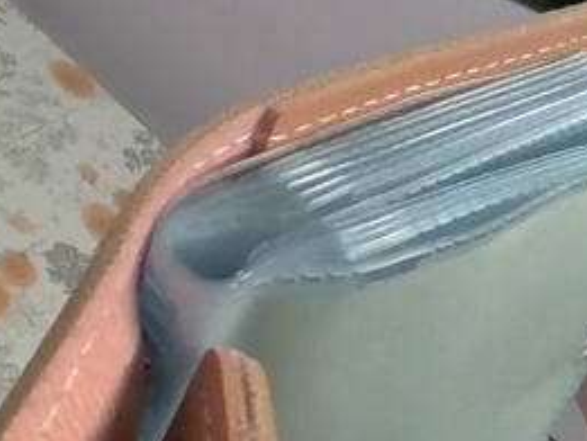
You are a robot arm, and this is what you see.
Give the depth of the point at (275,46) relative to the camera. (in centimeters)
85 centimeters
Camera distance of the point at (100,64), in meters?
0.90 meters
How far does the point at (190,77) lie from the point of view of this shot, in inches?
35 inches
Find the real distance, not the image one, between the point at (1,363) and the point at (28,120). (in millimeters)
246 millimeters
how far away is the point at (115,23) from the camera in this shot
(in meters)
0.88 meters
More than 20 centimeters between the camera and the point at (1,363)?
yes
